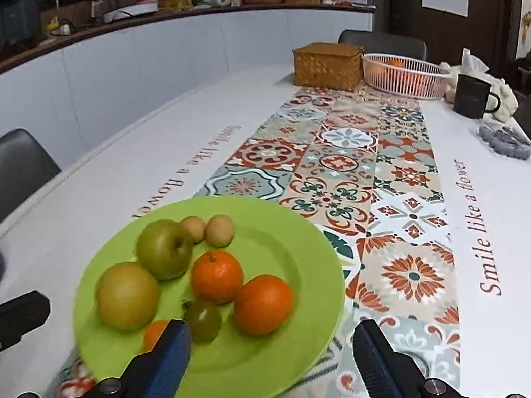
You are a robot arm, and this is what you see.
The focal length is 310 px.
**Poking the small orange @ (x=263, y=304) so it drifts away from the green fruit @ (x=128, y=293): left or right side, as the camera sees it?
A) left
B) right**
A) left

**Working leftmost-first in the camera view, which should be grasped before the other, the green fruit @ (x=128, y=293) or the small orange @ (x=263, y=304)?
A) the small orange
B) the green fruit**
B) the green fruit

